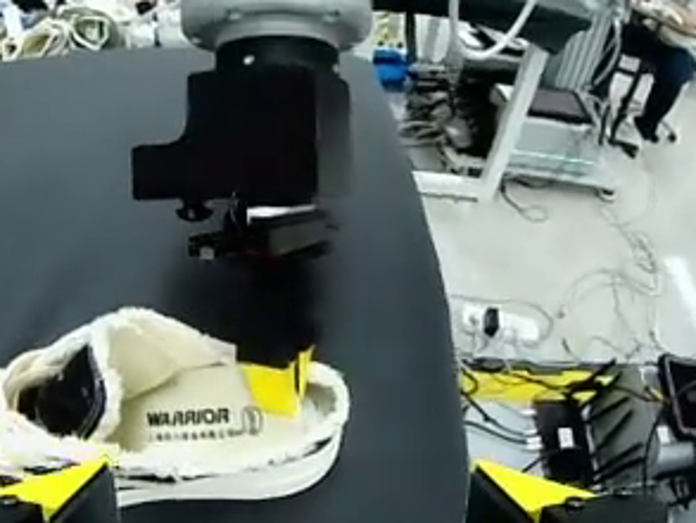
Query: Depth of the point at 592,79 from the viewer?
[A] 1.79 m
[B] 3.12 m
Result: [A] 1.79 m
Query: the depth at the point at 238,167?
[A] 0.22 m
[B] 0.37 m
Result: [A] 0.22 m
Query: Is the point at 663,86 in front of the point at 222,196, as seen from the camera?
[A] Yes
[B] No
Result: [B] No
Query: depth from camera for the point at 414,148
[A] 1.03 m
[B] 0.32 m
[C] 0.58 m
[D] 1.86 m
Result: [D] 1.86 m
